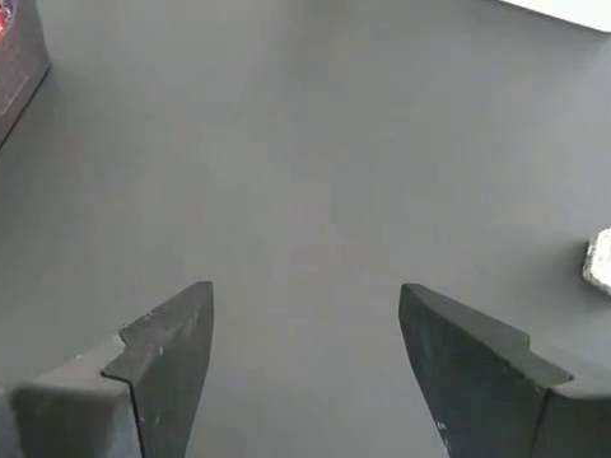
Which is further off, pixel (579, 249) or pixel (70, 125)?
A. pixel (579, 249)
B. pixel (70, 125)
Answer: A
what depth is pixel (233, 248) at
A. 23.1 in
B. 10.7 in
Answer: B
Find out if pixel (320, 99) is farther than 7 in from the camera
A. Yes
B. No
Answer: A
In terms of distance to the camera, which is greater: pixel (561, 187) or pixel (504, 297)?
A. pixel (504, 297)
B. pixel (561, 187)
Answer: B
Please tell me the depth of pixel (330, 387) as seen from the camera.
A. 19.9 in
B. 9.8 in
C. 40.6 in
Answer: B
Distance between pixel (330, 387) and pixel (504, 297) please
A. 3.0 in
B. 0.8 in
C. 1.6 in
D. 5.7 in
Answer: D
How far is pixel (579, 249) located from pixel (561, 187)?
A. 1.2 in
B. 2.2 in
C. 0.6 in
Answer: B
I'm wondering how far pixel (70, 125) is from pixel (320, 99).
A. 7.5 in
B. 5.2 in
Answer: A
